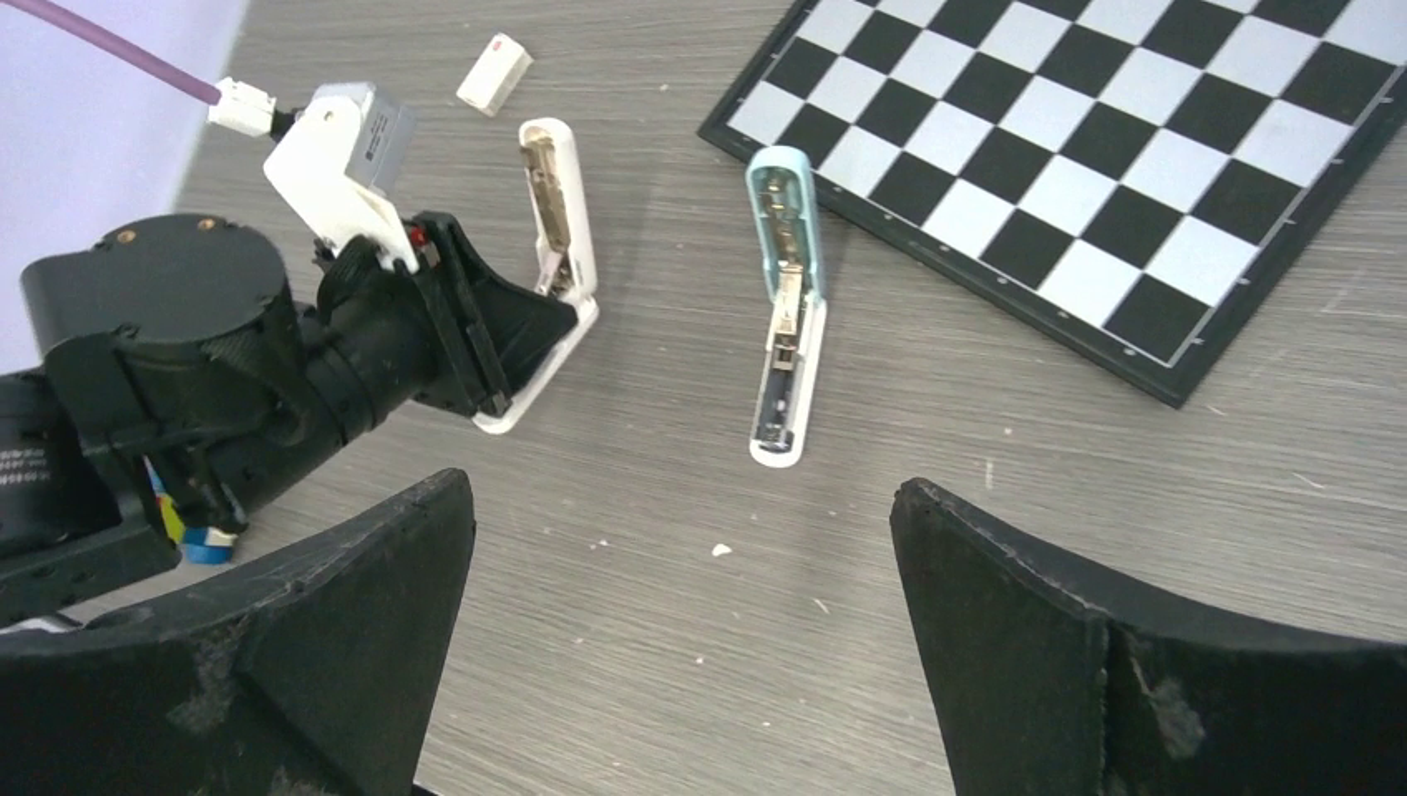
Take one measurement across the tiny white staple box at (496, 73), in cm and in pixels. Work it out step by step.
Real size ≈ 6.0 cm
Opposite edges: (473, 108), (517, 42)
Size in the image = √((517 - 473)² + (108 - 42)²) = 79 px
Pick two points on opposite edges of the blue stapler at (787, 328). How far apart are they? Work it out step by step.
Real size ≈ 17.2 cm
Opposite edges: (785, 148), (789, 466)
Size in the image = √((789 - 785)² + (466 - 148)²) = 318 px
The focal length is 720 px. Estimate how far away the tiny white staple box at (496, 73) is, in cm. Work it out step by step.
Distance from the camera = focal length · real size / size in the image = 720 · 6.0 / 79 = 54.7 cm
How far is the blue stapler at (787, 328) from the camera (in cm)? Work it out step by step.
Distance from the camera = focal length · real size / size in the image = 720 · 17.2 / 318 = 38.9 cm
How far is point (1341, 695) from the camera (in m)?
0.049
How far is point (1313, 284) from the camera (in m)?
0.348
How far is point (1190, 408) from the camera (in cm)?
35.4
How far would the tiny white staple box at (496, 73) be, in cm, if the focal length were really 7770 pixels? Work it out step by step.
Distance from the camera = focal length · real size / size in the image = 7770 · 6.0 / 79 = 590.1 cm
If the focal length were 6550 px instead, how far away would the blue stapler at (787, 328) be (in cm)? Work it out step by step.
Distance from the camera = focal length · real size / size in the image = 6550 · 17.2 / 318 = 354.3 cm
